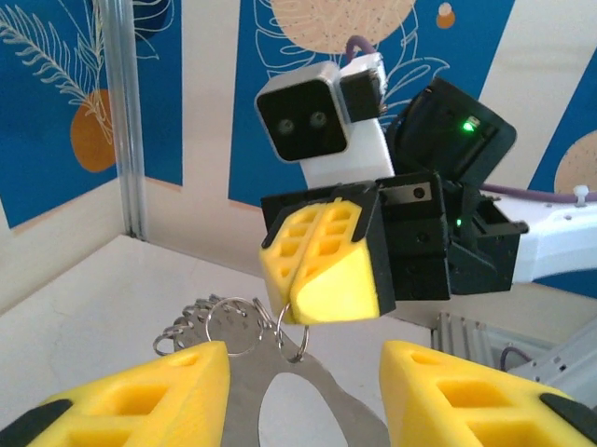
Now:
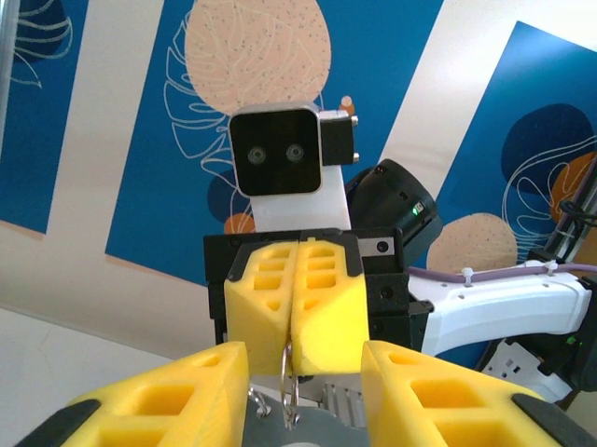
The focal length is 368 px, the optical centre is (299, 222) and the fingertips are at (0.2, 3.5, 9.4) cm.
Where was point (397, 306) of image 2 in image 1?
[436, 250]
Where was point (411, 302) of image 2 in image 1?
[501, 224]
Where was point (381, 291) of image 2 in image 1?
[417, 236]
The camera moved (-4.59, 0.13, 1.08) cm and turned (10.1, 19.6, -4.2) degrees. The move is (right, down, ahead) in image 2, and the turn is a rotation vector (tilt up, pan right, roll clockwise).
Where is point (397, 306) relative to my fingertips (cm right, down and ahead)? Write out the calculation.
Same point in image 1: (436, 250)
Lens distortion: small
With the camera's turn undone = (436, 250) rotated by (-10.1, -19.6, 4.2) degrees = (301, 319)
Shift in x = 301 - 397 = -96 px
Pixels from centre = 301 - 299 = 2 px
Depth = (focal length * move right - pixels from centre * move ahead) / shift = (368 * (-4.59) - 2 * 1.08) / (-96) = (-1689.12 - 2.16) / (-96) = -1691.28 / (-96) = 17.6 cm
Right of the camera = (x - centre x) * depth / focal length = (397 - 299) * 17.6 / 368 = 4.7 cm
Down from the camera = (y - centre y) * depth / focal length = (306 - 222) * 17.6 / 368 = 4.0 cm
Offset = (right, down, depth) - fingertips = (4.7, 4.0, 17.6) - (0.2, 3.5, 9.4) = (4.5, 0.5, 8.2) cm
Would the fingertips close on that exact spot? no
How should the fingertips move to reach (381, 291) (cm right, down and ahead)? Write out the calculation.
Same point in image 1: (417, 236)
Lens distortion: small
With the camera's turn undone = (417, 236) rotated by (-10.1, -19.6, 4.2) degrees = (285, 304)
Shift in x = 285 - 381 = -96 px
Pixels from centre = 285 - 299 = -14 px
Depth = (focal length * move right - pixels from centre * move ahead) / shift = (368 * (-4.59) - (-14) * 1.08) / (-96) = (-1689.12 - (-15.12)) / (-96) = -1674 / (-96) = 17.4 cm
Right of the camera = (x - centre x) * depth / focal length = (381 - 299) * 17.4 / 368 = 3.9 cm
Down from the camera = (y - centre y) * depth / focal length = (291 - 222) * 17.4 / 368 = 3.3 cm
Offset = (right, down, depth) - fingertips = (3.9, 3.3, 17.4) - (0.2, 3.5, 9.4) = (3.7, -0.2, 8.0) cm
Would the fingertips close on that exact spot? no
